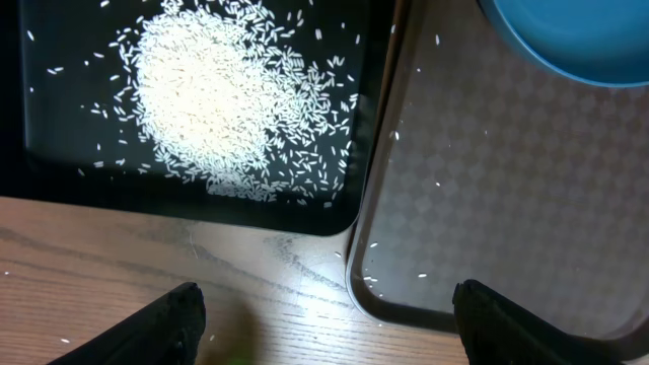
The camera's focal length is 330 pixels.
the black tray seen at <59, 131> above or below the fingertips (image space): above
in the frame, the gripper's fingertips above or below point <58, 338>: above
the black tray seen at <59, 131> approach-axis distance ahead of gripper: 170 millimeters
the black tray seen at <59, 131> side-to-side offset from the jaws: 205 millimeters to the left
